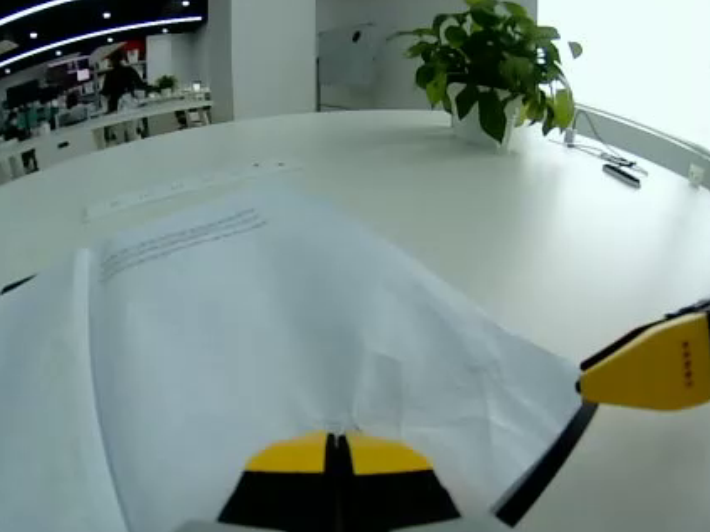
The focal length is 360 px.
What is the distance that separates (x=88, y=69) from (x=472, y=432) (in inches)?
214.37

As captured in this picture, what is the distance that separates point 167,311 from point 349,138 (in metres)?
0.564

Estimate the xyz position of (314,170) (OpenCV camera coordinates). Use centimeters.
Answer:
(-5.2, -12.5, 44.7)

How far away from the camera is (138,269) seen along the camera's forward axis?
0.207 metres

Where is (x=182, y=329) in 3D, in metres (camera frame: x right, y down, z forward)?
(-0.087, 0.032, 0.161)

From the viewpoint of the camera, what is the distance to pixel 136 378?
0.131 metres

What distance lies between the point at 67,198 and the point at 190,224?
317 millimetres

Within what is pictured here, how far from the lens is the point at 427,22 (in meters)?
2.314

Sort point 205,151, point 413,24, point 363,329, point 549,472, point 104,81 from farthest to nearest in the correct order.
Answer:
point 104,81
point 413,24
point 205,151
point 363,329
point 549,472

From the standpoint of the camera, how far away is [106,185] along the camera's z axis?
1.406ft

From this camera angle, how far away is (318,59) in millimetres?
3269

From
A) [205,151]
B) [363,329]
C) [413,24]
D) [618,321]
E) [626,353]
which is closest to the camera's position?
[626,353]

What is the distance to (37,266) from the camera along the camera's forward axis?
0.742ft

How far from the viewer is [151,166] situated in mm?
499

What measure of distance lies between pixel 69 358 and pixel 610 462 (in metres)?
0.267

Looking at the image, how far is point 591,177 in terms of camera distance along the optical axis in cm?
58.2

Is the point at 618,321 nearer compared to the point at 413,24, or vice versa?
the point at 618,321

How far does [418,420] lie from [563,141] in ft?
3.939

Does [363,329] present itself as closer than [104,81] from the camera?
Yes

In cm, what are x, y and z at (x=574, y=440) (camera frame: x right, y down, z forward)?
(10.0, 7.7, 12.1)

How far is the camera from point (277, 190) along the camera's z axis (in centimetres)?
37.5

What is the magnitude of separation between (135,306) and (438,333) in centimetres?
16.7

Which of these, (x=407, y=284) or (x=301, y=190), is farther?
(x=301, y=190)
